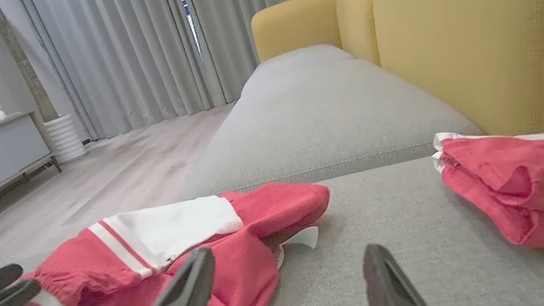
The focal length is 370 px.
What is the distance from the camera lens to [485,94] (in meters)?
0.642

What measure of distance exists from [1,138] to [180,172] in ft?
4.470

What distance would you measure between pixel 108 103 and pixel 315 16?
90.97 inches

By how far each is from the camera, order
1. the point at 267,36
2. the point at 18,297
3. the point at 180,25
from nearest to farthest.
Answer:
the point at 18,297 → the point at 267,36 → the point at 180,25

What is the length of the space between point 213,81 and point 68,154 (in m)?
1.470

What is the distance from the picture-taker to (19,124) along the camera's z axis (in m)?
2.720

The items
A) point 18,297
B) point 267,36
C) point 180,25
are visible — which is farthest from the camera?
point 180,25

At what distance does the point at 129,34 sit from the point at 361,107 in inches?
135.13

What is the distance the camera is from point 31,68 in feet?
10.542

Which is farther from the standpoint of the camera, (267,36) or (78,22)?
(78,22)

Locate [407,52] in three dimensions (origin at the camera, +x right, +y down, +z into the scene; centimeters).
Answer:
(38.6, -28.3, 111.6)

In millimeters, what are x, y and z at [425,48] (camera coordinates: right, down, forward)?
(372, -250, 949)

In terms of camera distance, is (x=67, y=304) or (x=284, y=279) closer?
(x=67, y=304)

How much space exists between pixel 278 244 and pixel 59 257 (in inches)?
6.39

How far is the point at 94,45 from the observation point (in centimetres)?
377.4

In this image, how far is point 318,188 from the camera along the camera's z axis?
1.096 ft

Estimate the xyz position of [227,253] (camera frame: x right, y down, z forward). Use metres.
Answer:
(-0.030, 0.068, 0.244)

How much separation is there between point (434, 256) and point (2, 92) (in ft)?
12.108

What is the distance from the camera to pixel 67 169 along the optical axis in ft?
9.959

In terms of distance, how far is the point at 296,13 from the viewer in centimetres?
275.2

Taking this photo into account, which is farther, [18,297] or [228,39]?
[228,39]

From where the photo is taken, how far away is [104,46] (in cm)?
377.7

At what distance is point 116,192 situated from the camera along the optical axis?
2056mm
